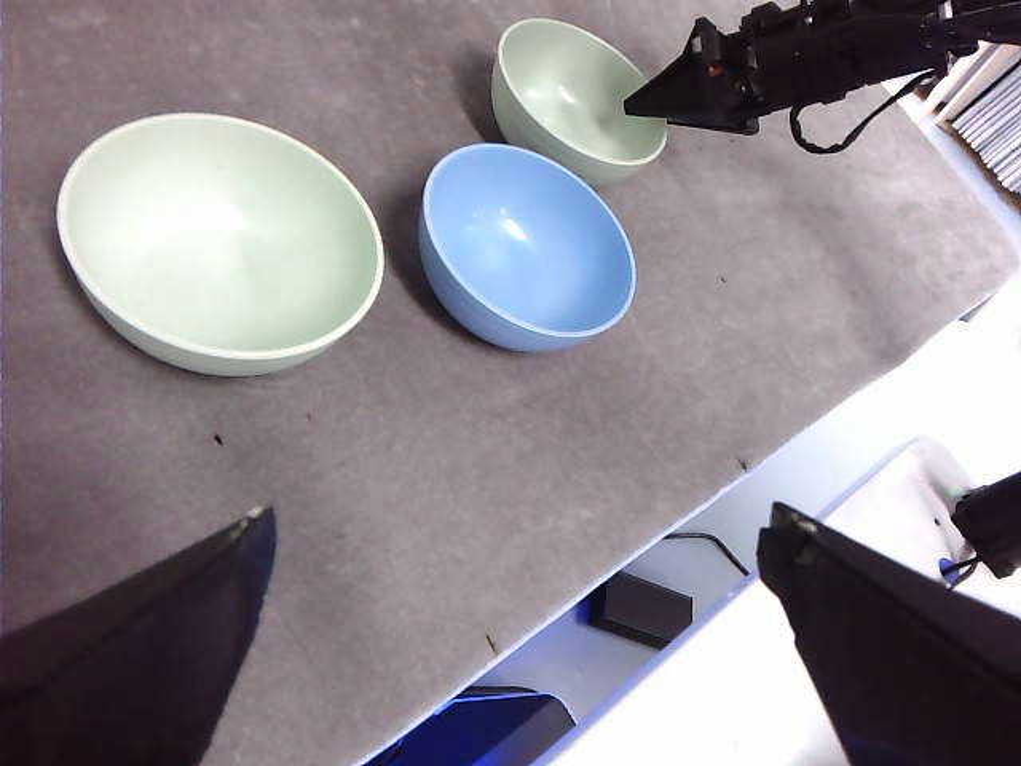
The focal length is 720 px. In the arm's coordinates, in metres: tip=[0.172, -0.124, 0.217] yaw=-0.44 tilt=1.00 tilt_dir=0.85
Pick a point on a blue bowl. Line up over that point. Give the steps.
Blue bowl: at (527, 254)
Where the gripper would land: (309, 718)
Gap right in the picture ~ 0.095 m
Gap up in the picture ~ 0.287 m
Picture right, in the arm's axes = (cos(yaw), sin(yaw)) = (cos(-0.44), sin(-0.44)) = (0.905, -0.426)
Picture up, in the arm's axes = (-sin(yaw), cos(yaw)) = (0.426, 0.905)
Move = gap right * picture right + gap up * picture up = 0.095 * (0.905, -0.426) + 0.287 * (0.426, 0.905) = (0.208, 0.219) m
Goal = tip + move = (0.172, -0.124) + (0.208, 0.219) = (0.380, 0.095) m
Length of the move = sqrt(0.208**2 + 0.219**2) = 0.302 m
Lined up to begin with (within 0.02 m)? 0.302 >= 0.02, so no
